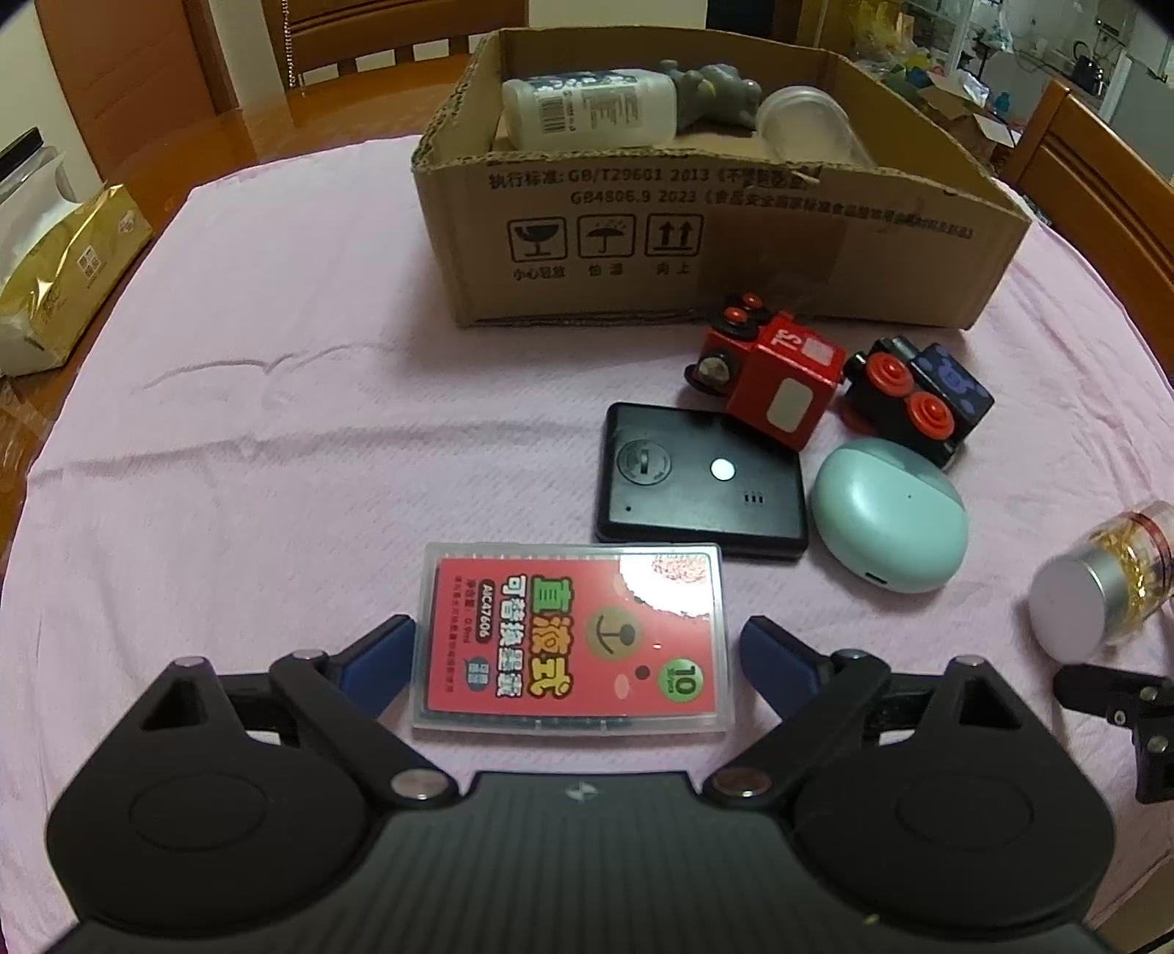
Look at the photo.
Q1. The dark blue toy car is where the cardboard box near <734, 243> has to end up. Which way does it move, left or right?
A. right
B. left
A1. A.

Q2. With the red toy train as the reference, is the white bottle to its left or right in the image?
A. left
B. right
A2. A.

Q3. Which direction, right or left, would a robot push the dark blue toy car to get it to the red label?
A. left
B. right
A3. A.

Q4. To end up at the red label, should the teal case near <888, 529> be nudged left or right?
A. left
B. right
A4. A.

